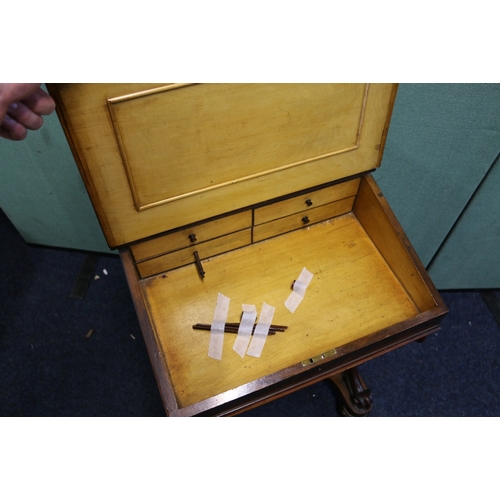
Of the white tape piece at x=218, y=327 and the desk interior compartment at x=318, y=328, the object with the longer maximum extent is the desk interior compartment.
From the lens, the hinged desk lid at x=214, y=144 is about 1.13 metres away.
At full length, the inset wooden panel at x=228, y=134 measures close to 0.39 metres.
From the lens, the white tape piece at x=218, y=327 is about 1.27 metres away.
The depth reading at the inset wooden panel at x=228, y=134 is 1.13 metres.
